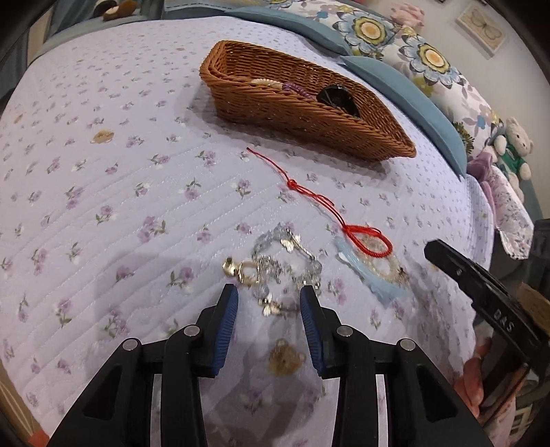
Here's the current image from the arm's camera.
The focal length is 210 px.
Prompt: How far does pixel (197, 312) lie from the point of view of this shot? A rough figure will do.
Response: It's roughly 4 inches from the lens.

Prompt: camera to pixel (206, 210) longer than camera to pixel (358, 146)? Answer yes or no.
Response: No.

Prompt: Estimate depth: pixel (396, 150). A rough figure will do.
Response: Somewhere near 8 inches.

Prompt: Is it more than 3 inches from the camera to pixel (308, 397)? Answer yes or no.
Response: Yes.

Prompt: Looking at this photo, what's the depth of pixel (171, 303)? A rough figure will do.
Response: Around 4 inches.

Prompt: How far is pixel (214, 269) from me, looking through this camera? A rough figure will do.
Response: Around 5 inches.

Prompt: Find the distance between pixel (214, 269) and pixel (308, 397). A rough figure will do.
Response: Roughly 4 inches.

